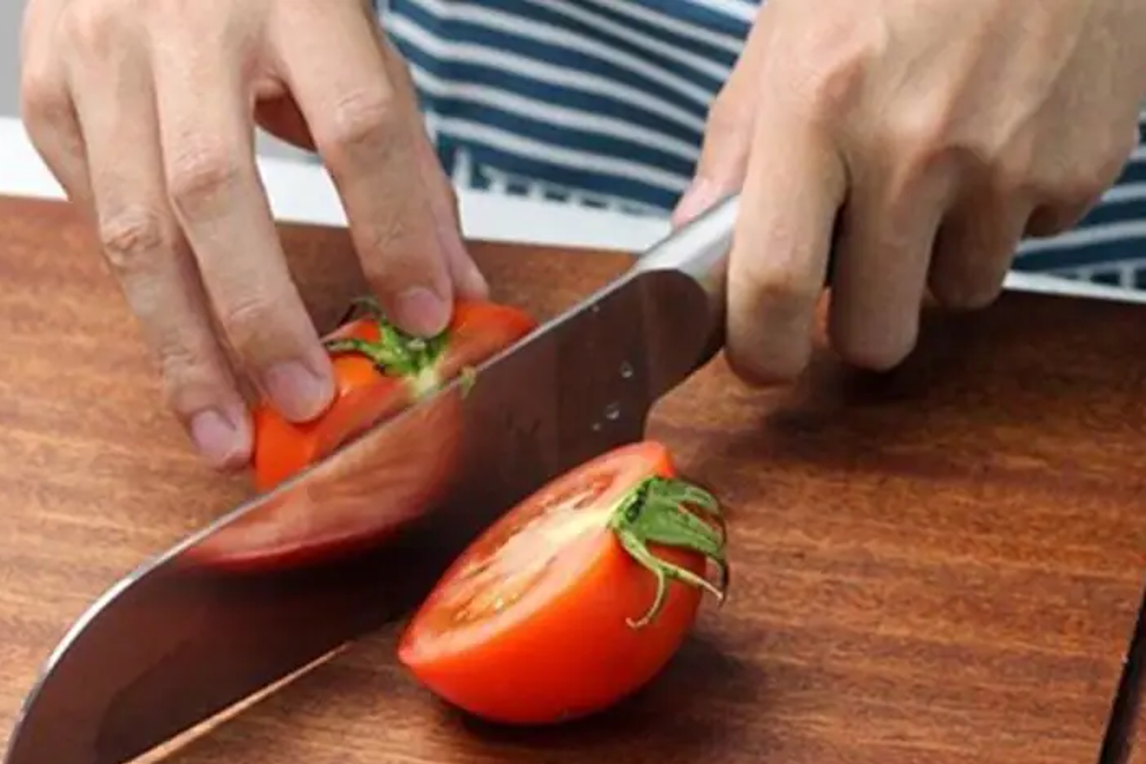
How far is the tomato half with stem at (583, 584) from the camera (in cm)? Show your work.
Endpoints: (460, 709), (696, 483)
Physical size ~ 6.1 cm
Apparent size = sqrt((696 - 460)**2 + (709 - 483)**2) = 327 px
Focal length ~ 4030 px
Depth = focal length * physical size / apparent size = 4030 * 6.1 / 327 = 75.2 cm
